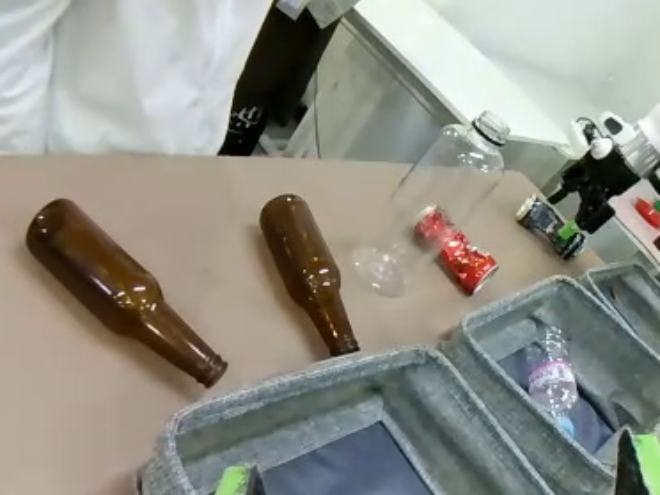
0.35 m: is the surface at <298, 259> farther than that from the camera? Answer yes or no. Yes.
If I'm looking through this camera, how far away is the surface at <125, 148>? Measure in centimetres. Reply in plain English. The distance from the camera to the surface at <125, 148> is 66.7 cm.
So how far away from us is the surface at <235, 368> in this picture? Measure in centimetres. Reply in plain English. The camera is separated from the surface at <235, 368> by 53.3 cm.
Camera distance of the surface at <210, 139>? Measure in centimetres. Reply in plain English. The camera sees the surface at <210, 139> at a depth of 75.9 cm.
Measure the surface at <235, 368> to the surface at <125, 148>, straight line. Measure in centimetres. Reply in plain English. The distance from the surface at <235, 368> to the surface at <125, 148> is 28.4 cm.
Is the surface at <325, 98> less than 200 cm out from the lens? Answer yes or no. No.
